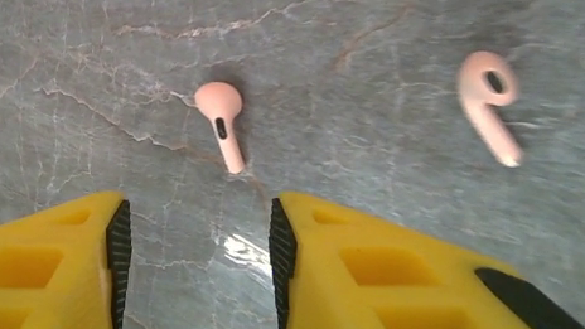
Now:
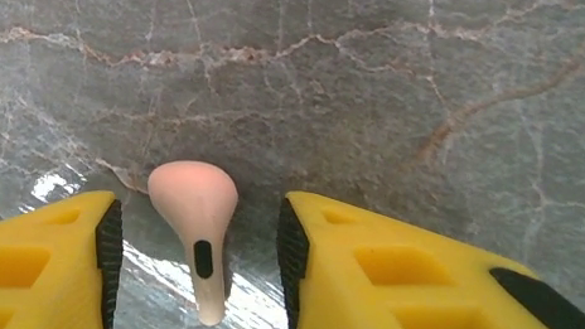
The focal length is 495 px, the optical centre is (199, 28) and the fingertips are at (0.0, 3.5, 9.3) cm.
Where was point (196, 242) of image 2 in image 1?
[216, 119]
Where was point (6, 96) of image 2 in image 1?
[122, 63]
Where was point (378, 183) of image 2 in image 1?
[316, 85]
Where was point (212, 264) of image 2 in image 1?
[226, 130]
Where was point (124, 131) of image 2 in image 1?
[183, 74]
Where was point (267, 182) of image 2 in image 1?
[258, 93]
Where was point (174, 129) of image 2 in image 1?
[208, 69]
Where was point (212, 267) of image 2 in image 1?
[226, 132]
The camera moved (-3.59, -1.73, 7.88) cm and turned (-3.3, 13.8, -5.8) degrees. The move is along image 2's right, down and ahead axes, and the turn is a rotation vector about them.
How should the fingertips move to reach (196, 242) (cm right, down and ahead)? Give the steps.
In image 1: (216, 119)
Lens distortion: small
With the camera's turn undone = (216, 119) rotated by (3.3, -13.8, 5.8) degrees = (88, 87)
Parallax in y = 87 - 242 = -155 px
Pixels from centre = 87 - 28 = 59 px
Depth = (focal length * move down - pixels from centre * move ahead) / parallax = (495 * (-1.73) - 59 * 7.88) / (-155) = (-856.35 - 464.92) / (-155) = -1321.27 / (-155) = 8.5 cm
Right of the camera = (x - centre x) * depth / focal length = (196 - 199) * 8.5 / 495 = -0.1 cm
Down from the camera = (y - centre y) * depth / focal length = (242 - 28) * 8.5 / 495 = 3.7 cm
From the fingertips = (right, down, depth) - fingertips = (-0.1, 3.7, 8.5) - (0.0, 3.5, 9.3) = (-0.1, 0.2, -0.8) cm
Would closing now pinch that exact spot? yes
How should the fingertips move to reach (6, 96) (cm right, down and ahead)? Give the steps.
In image 1: (122, 63)
Lens distortion: small
With the camera's turn undone = (122, 63) rotated by (3.3, -13.8, 5.8) degrees = (-9, 21)
Parallax in y = 21 - 96 = -75 px
Pixels from centre = 21 - 28 = -7 px
Depth = (focal length * move down - pixels from centre * move ahead) / parallax = (495 * (-1.73) - (-7) * 7.88) / (-75) = (-856.35 - (-55.16)) / (-75) = -801.19 / (-75) = 10.7 cm
Right of the camera = (x - centre x) * depth / focal length = (6 - 199) * 10.7 / 495 = -4.2 cm
Down from the camera = (y - centre y) * depth / focal length = (96 - 28) * 10.7 / 495 = 1.5 cm
From the fingertips = (right, down, depth) - fingertips = (-4.2, 1.5, 10.7) - (0.0, 3.5, 9.3) = (-4.2, -2.0, 1.4) cm
Would closing now pinch that exact spot? no
